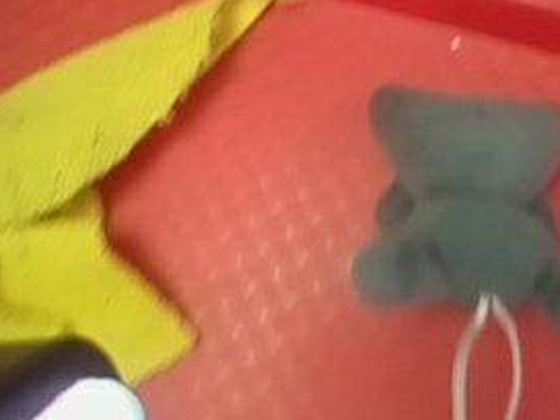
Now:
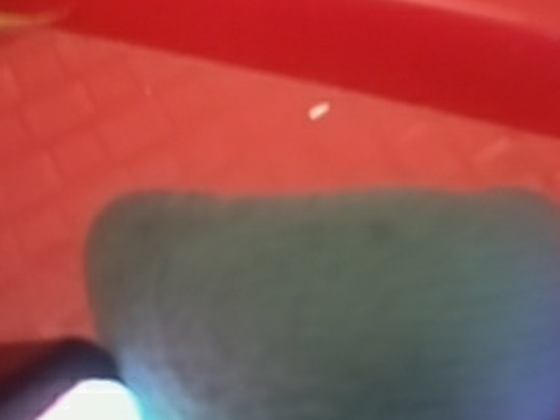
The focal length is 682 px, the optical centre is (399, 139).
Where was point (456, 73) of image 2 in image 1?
[523, 26]
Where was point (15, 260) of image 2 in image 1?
[323, 109]
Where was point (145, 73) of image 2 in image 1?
[372, 21]
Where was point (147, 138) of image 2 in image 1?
[375, 54]
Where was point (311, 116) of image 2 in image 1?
[452, 47]
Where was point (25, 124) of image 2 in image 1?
[319, 46]
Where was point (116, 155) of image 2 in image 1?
[362, 62]
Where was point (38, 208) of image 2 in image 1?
[330, 86]
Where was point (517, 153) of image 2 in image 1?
[552, 65]
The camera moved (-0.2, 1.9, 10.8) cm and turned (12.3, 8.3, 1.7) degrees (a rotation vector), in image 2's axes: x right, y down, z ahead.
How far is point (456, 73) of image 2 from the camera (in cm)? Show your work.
Match in image 1: (523, 26)
Lens distortion: small
With the camera's turn undone = (523, 26) rotated by (-12.3, -8.3, -1.7) degrees = (420, 172)
Shift in y = 172 - 73 = 99 px
Pixels from centre = 172 - 139 = 33 px
Depth = (focal length × move down - pixels from centre × move ahead) / shift = (682 × 1.9 - 33 × 10.8) / 99 = (1295.8 - 356.4) / 99 = 939.4 / 99 = 9.5 cm
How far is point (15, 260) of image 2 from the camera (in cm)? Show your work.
Match in image 1: (323, 109)
Lens distortion: too large to triangulate
Estimated depth ≈ 8.6 cm
